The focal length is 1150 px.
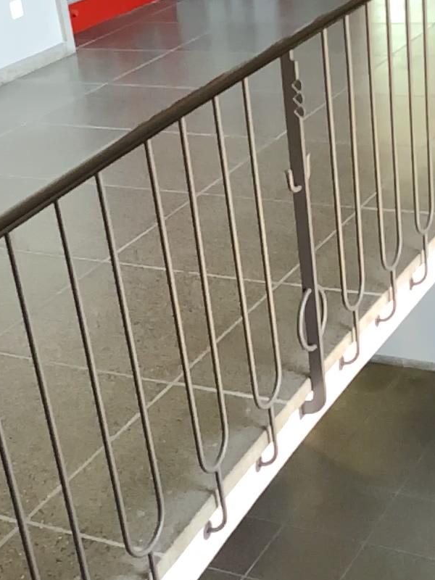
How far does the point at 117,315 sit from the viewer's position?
2.21 metres

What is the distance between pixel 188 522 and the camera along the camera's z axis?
2650 millimetres

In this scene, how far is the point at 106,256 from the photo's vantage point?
2.28 metres

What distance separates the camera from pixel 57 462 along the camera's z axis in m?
2.81

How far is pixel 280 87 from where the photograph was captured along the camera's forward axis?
278 cm
